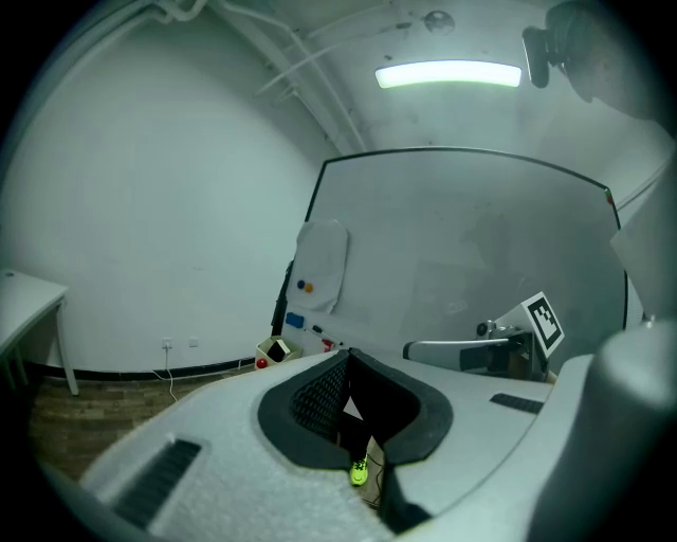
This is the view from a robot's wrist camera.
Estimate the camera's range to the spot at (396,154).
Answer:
47.5 centimeters
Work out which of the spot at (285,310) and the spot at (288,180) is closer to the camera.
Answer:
the spot at (285,310)
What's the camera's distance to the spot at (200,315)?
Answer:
115.7 centimeters
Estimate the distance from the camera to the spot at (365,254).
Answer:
45.6 centimeters
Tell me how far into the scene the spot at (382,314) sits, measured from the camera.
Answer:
40.0 centimeters
